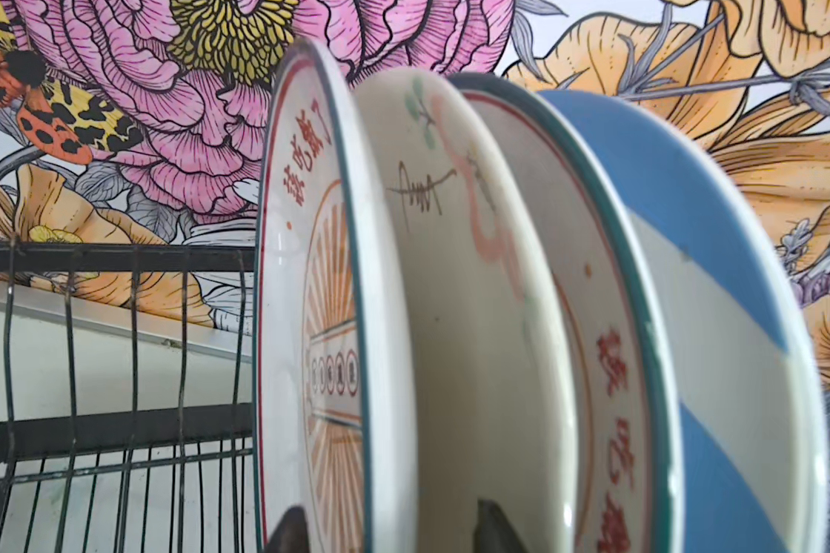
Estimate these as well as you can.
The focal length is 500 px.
(1) Horizontally in the image, which side of the gripper is the plate seen at (749, 388) on?
Solution: right
(2) In the photo, which way is toward the plate seen at (749, 388) for the gripper, vertically speaking?
Solution: up
